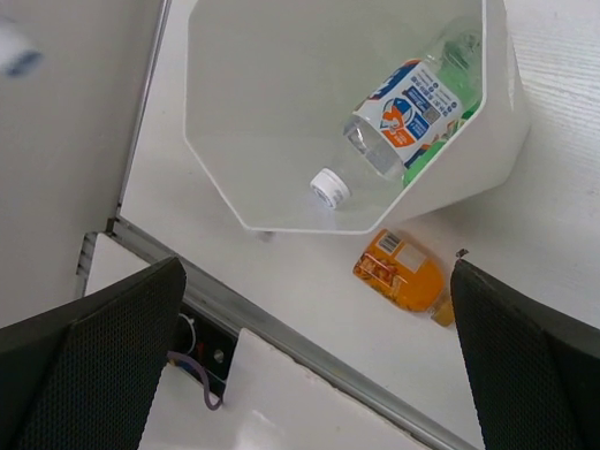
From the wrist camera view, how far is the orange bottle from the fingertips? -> 32.8 cm.
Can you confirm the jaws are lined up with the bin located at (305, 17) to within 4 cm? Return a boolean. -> False
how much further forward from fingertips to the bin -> 26.7 cm.
